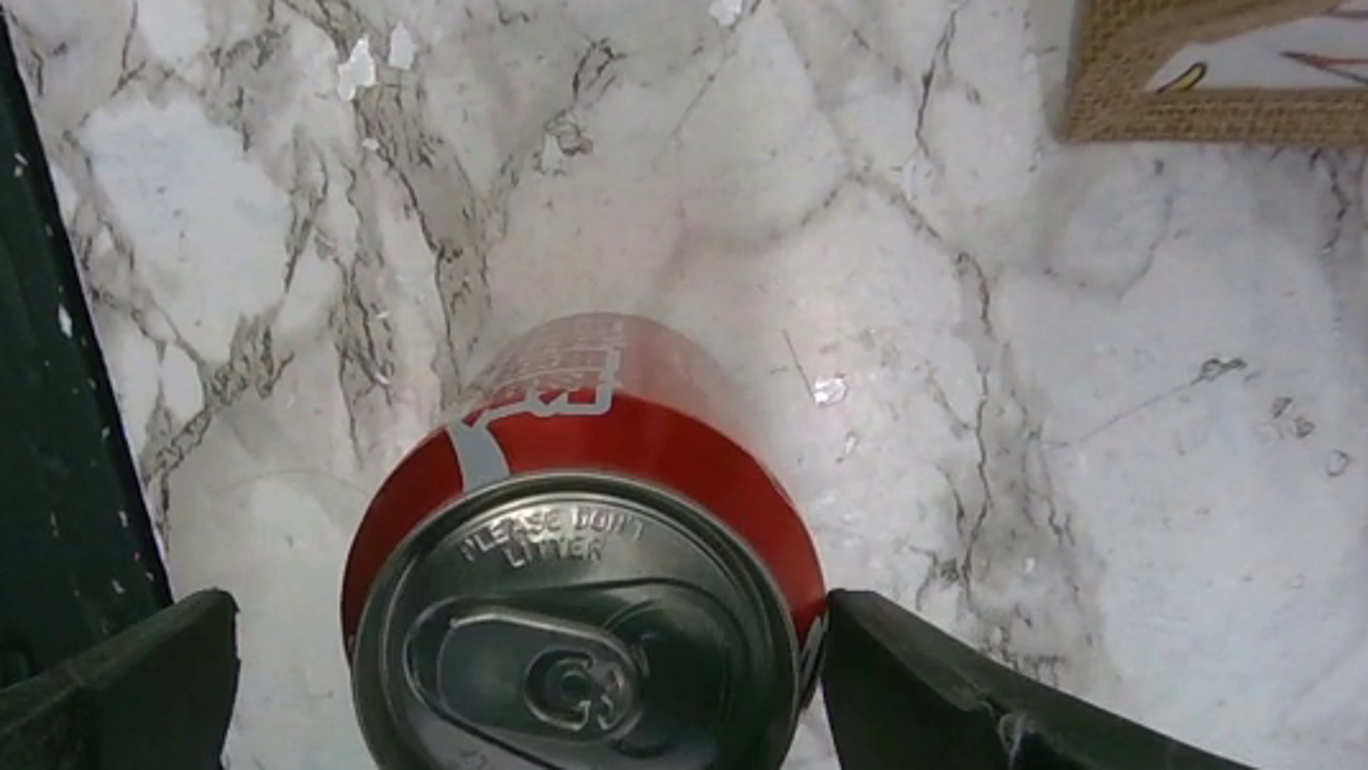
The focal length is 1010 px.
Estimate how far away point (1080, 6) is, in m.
0.200
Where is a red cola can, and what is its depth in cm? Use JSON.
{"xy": [584, 594], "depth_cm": 11.6}
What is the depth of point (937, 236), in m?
0.214
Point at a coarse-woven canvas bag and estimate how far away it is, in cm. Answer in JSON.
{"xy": [1231, 24], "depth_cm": 14.7}
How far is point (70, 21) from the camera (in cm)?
21.2
